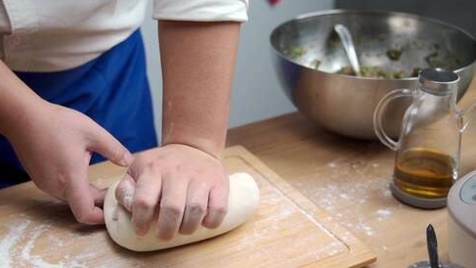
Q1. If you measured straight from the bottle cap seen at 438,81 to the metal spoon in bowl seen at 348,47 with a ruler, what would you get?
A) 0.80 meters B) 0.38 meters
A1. B

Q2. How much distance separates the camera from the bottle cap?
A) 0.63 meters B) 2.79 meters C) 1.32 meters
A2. C

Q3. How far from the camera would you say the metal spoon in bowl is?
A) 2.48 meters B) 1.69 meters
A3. B

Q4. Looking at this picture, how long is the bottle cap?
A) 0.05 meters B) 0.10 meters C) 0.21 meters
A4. A

